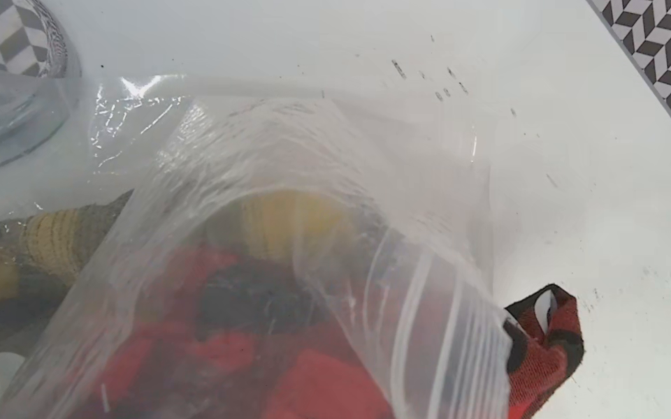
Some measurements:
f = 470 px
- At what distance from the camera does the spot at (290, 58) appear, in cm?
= 42.1
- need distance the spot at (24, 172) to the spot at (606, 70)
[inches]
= 21.8
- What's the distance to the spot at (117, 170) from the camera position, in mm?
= 340
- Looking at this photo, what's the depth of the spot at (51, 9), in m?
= 0.392
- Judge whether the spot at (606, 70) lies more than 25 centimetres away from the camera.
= yes
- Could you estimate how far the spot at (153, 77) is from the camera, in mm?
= 383
